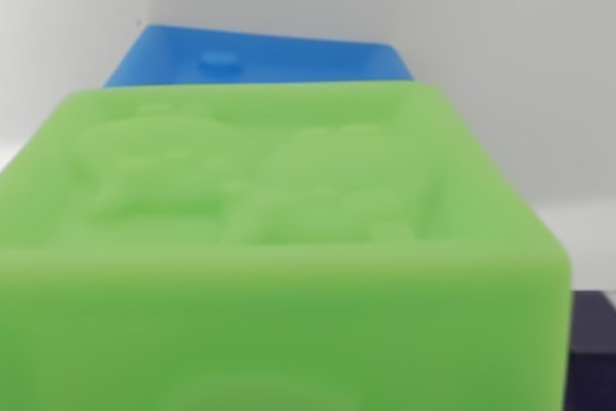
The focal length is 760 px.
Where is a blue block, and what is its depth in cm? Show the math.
Position in the image: (168, 54)
Opposite edges: (125, 56), (394, 50)
Apparent size = sqrt((394 - 125)**2 + (56 - 50)**2) = 269 px
Physical size ~ 5.6 cm
Depth = focal length * physical size / apparent size = 760 * 5.6 / 269 = 15.8 cm
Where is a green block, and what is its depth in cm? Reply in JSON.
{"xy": [209, 275], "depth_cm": 6.6}
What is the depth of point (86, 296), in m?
0.066
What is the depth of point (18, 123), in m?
0.167
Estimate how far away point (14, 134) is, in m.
0.167
